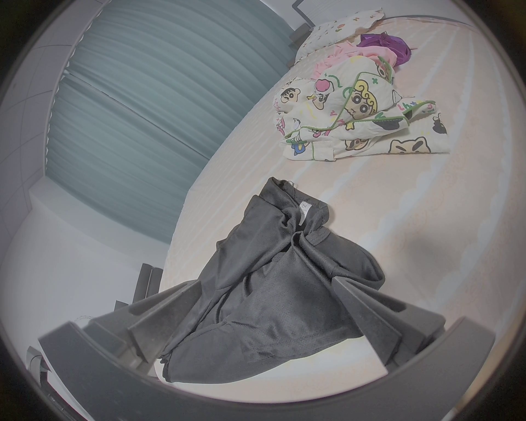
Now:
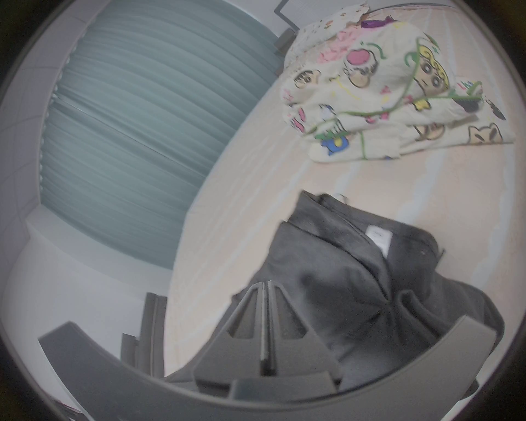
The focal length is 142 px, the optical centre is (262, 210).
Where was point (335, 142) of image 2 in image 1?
[298, 146]
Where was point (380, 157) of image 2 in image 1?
[322, 159]
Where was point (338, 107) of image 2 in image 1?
[302, 122]
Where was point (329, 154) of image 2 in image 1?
[295, 154]
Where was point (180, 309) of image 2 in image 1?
[177, 269]
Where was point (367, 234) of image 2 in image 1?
[300, 205]
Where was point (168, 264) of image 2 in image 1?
[167, 239]
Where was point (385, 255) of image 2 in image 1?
[304, 217]
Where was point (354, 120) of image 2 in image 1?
[307, 134]
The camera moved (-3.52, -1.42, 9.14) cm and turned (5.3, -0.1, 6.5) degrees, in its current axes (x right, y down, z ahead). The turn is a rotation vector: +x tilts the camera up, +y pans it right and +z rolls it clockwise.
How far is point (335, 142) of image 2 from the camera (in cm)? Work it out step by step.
Match in image 1: (298, 146)
Lens distortion: too large to triangulate
Estimated depth ≈ 14.8 cm
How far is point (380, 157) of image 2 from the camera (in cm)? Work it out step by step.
Match in image 1: (322, 159)
Lens distortion: too large to triangulate
Estimated depth ≈ 11.2 cm
